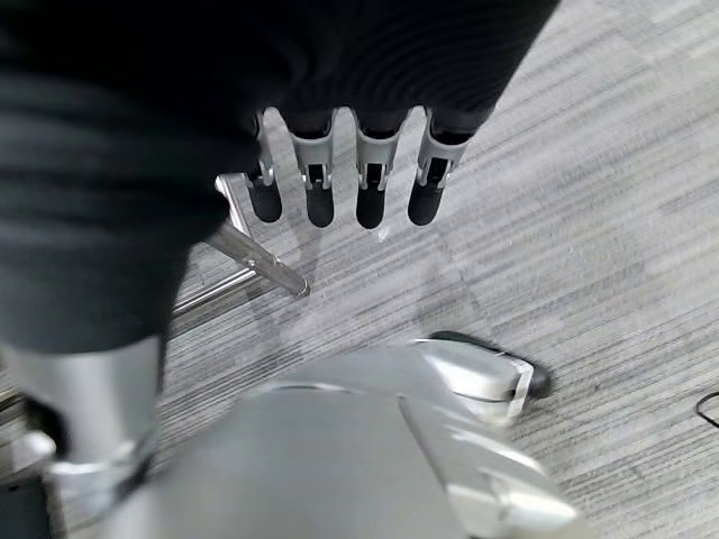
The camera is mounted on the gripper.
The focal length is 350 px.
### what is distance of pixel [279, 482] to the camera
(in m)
approximately 0.157 metres

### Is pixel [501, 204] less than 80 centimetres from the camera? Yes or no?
yes

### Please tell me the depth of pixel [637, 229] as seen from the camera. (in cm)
approximately 55.4 centimetres

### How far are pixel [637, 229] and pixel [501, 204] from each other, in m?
approximately 0.202 metres

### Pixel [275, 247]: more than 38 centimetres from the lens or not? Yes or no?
yes

